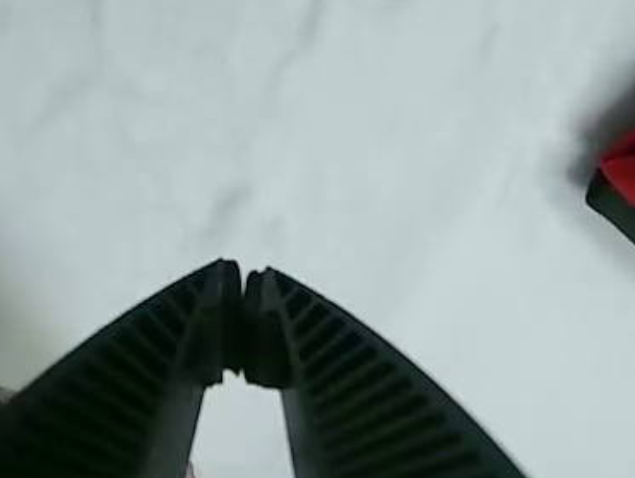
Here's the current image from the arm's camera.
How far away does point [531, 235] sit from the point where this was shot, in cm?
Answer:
Approx. 25.5 cm
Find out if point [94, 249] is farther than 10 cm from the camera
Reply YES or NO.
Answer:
YES
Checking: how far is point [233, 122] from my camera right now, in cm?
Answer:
Approx. 23.1 cm
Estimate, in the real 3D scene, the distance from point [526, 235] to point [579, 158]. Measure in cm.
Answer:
Approx. 3.0 cm
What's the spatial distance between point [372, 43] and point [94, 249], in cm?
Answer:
Approx. 10.7 cm
